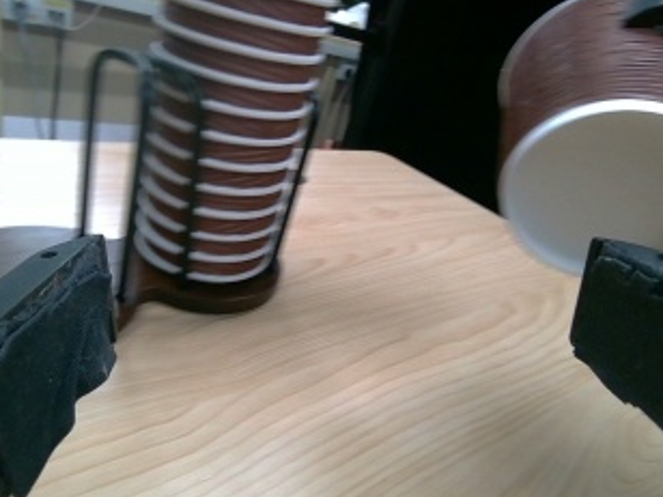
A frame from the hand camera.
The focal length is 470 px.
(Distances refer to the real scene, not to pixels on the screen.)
Point [147, 209] and point [459, 439] sit about twenty-one centimetres from each other.
Point [173, 336] and point [235, 360] sit about four centimetres from each other.
Point [293, 317] and point [575, 394] sit about nineteen centimetres from each other.
Of point [267, 480] and point [173, 336], the more distant from the viewpoint is point [173, 336].
The distance between the lens and point [147, 209] is twenty-six centimetres.
From where the picture was taken, point [235, 360] is about twenty-five centimetres away.
Checking point [459, 439] against point [293, 317], the one with less depth is point [459, 439].
